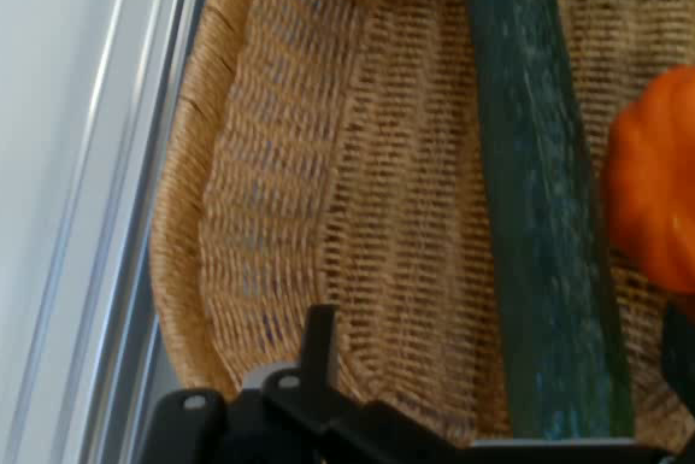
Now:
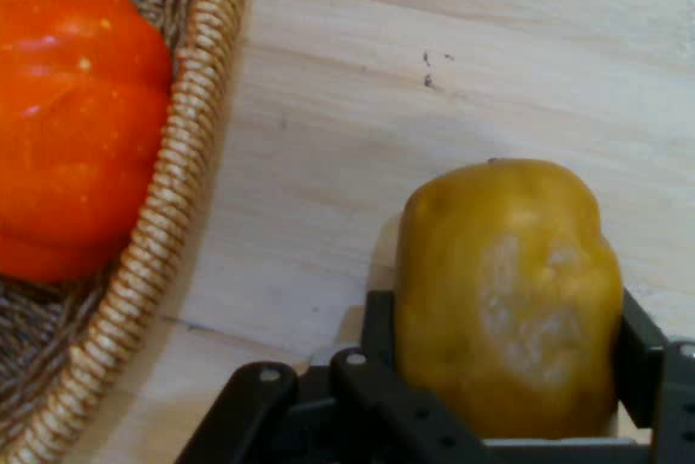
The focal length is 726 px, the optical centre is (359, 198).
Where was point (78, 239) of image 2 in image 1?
out of view
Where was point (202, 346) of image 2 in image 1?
out of view
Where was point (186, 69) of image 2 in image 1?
out of view
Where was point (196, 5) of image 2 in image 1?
out of view
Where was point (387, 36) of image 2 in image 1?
out of view
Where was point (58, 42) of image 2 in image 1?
out of view
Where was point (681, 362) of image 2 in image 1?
out of view
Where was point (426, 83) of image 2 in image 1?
out of view
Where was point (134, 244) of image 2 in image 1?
out of view
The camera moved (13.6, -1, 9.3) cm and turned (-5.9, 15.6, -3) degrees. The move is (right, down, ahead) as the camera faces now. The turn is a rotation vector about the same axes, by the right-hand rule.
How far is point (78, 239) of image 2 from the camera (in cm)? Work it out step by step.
Match in image 1: out of view, so can't triangulate
Estimated depth ~ 17.2 cm
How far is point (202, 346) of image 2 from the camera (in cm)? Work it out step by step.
Match in image 1: out of view, so can't triangulate
Estimated depth ~ 22.1 cm
